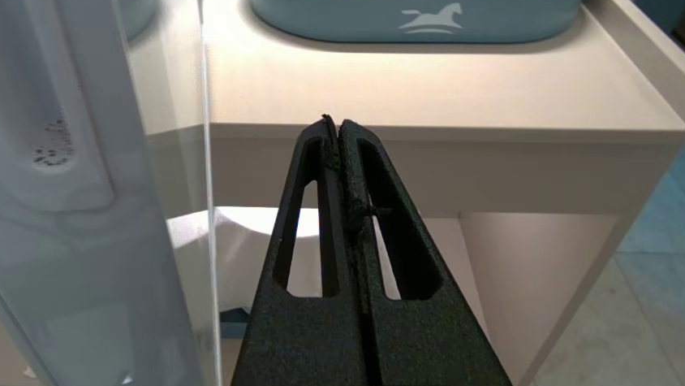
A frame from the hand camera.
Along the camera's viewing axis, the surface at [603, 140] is 43 cm out.
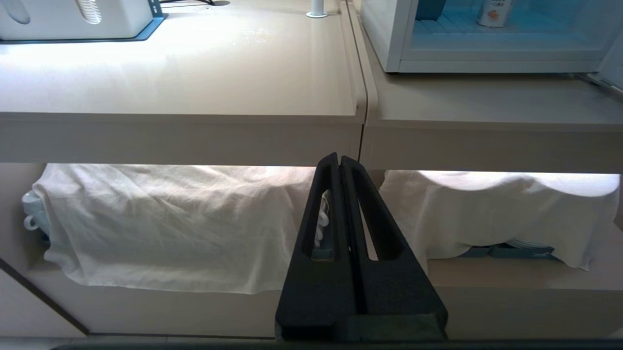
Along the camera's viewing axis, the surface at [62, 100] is 49 cm out.
